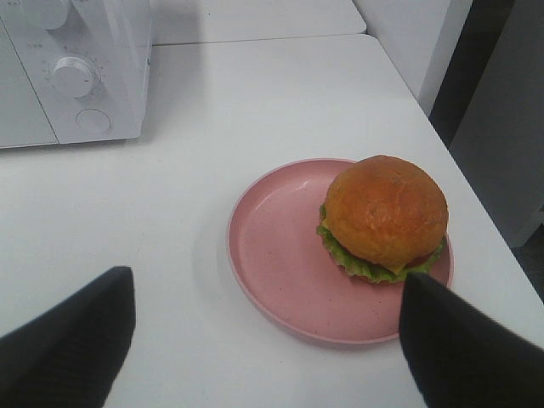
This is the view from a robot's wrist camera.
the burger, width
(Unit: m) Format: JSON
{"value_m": 0.102}
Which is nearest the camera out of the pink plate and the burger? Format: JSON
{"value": "burger"}
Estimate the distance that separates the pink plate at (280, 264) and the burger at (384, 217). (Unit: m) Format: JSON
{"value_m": 0.113}
